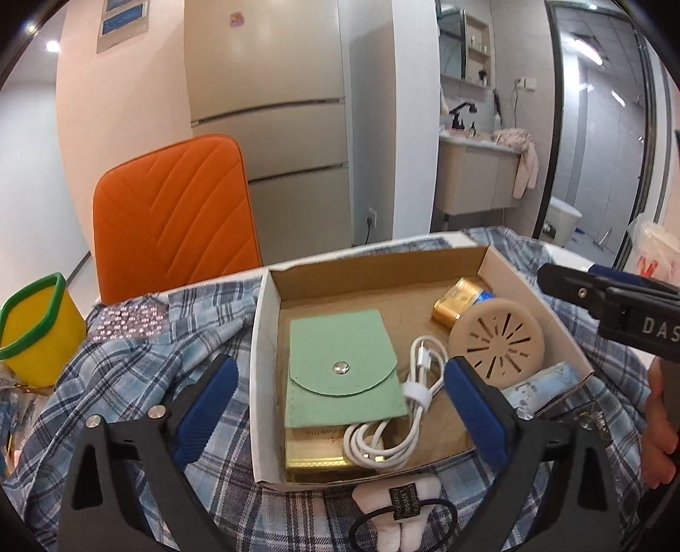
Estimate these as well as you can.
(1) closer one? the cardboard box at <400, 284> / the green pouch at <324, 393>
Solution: Between the green pouch at <324, 393> and the cardboard box at <400, 284>, the nearer to the camera turns out to be the green pouch.
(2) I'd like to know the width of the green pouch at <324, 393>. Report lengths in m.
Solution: For the green pouch at <324, 393>, the width is 0.070 meters.
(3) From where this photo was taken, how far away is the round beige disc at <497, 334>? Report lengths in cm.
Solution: The range from the camera to the round beige disc at <497, 334> is 17.3 centimeters.
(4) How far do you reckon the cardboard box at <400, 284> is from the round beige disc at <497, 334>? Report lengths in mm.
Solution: In the real scene, the cardboard box at <400, 284> and the round beige disc at <497, 334> are separated by 116 millimeters, point to point.
